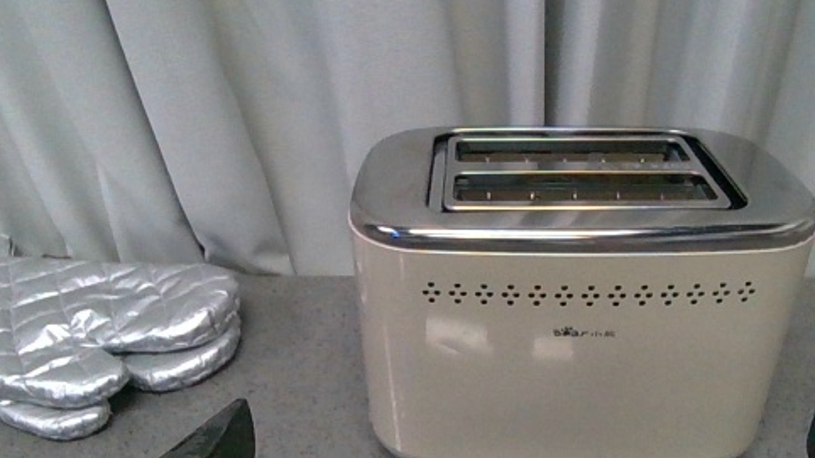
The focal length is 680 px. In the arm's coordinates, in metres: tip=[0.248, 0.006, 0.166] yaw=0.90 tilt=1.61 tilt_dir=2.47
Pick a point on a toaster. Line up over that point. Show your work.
Toaster: at (577, 293)
Spot straight below the gripper: below the picture
Offset right in the picture ≈ 0.044 m
Offset up in the picture ≈ 0.211 m
Picture right, in the arm's axes = (cos(yaw), sin(yaw)) = (cos(0.90), sin(0.90)) = (0.622, 0.783)
Picture up, in the arm's axes = (-sin(yaw), cos(yaw)) = (-0.783, 0.622)
Move = offset right × picture right + offset up × picture up = 0.044 × (0.622, 0.783) + 0.211 × (-0.783, 0.622) = (-0.138, 0.166) m
Target = tip + move = (0.248, 0.006) + (-0.138, 0.166) = (0.110, 0.172) m
Distance to move = √((-0.138)² + 0.166²) = 0.216 m
Lined up to begin with (within 0.02 m)? 0.216 ≥ 0.02, so no
